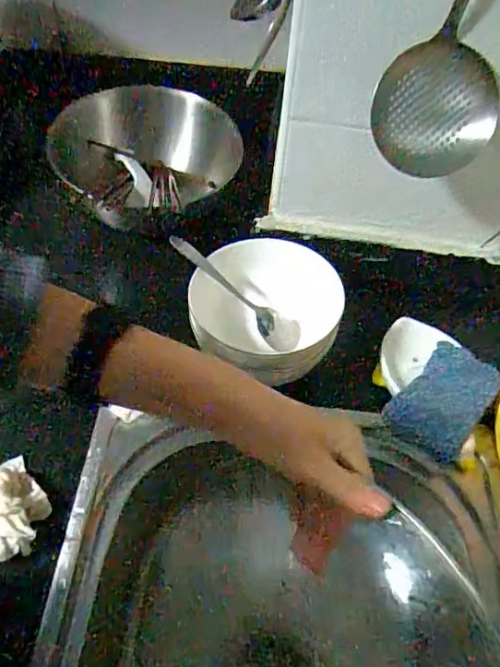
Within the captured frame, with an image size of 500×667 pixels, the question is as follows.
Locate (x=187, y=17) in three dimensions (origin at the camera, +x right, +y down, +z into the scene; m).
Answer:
(-0.074, -0.377, 0.624)

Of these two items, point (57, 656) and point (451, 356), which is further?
point (451, 356)

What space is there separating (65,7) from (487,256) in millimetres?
590

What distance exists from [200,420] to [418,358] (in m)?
0.245

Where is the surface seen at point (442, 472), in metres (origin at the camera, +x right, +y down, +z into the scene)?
(0.196, 0.142, 0.555)

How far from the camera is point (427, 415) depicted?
1.815ft

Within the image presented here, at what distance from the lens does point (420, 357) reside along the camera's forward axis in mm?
589

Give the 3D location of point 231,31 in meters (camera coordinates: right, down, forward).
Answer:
(-0.023, -0.364, 0.633)

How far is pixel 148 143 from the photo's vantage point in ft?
2.768

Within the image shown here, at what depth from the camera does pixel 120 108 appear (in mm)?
797

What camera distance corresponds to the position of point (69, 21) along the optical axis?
66.0 centimetres

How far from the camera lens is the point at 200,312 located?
56.5cm

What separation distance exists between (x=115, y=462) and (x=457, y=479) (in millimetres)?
343

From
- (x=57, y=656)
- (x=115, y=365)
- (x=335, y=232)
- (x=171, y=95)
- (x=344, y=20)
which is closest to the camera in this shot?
(x=57, y=656)

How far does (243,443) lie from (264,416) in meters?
0.035

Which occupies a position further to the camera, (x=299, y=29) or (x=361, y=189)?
(x=361, y=189)

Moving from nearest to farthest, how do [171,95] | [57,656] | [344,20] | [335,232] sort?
[57,656], [344,20], [335,232], [171,95]

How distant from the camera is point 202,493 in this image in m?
0.542

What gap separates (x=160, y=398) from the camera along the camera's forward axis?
568mm

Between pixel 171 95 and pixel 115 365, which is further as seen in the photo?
pixel 171 95

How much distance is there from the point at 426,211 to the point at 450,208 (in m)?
0.026

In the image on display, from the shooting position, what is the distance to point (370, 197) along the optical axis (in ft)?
1.962

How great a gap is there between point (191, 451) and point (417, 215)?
0.364 m
